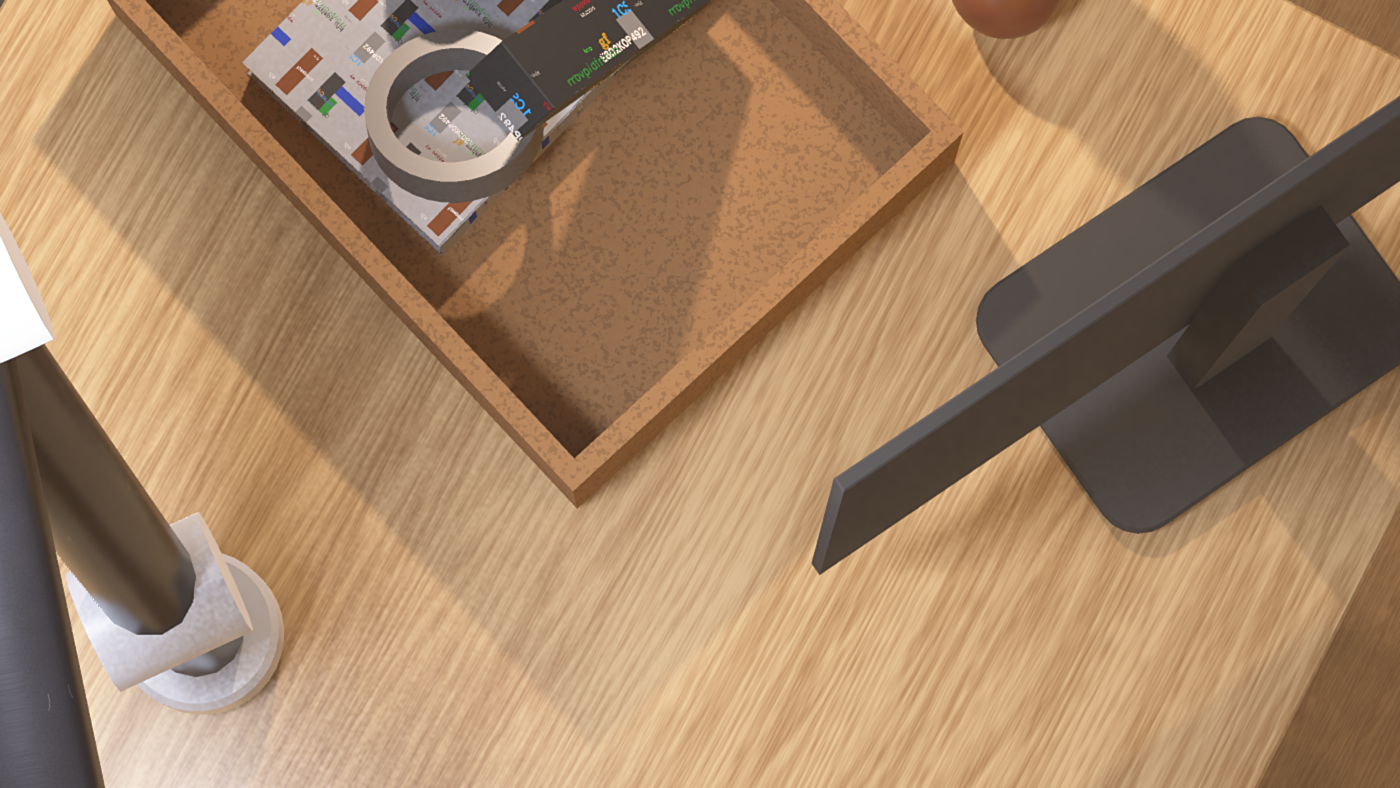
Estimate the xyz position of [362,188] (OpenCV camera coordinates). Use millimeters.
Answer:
(-197, -120, 2177)

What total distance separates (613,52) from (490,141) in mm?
121

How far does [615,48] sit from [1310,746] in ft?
3.842

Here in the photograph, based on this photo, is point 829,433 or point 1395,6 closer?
point 829,433

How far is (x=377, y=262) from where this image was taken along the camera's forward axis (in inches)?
82.55

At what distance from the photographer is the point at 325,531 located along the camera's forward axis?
7.046ft

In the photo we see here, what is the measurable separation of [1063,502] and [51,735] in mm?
731

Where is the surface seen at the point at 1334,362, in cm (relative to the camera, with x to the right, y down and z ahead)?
(36.6, -1.8, 215.4)

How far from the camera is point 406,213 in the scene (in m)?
2.148

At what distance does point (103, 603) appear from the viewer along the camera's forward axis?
1.883m

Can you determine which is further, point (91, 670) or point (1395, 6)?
point (1395, 6)

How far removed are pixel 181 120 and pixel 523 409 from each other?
0.285 m

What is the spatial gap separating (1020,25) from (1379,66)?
8.66 inches

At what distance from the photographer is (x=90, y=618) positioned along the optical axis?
192.0 centimetres

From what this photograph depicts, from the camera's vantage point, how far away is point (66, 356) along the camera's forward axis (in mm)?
2164

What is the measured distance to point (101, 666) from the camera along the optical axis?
2.135 m

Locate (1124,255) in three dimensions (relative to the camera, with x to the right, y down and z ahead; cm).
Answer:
(24.6, -8.0, 216.4)

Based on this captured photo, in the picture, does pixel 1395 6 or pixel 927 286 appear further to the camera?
pixel 1395 6

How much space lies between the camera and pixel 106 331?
2166 millimetres

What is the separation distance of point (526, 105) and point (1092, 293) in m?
0.360

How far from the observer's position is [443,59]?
2.146 metres
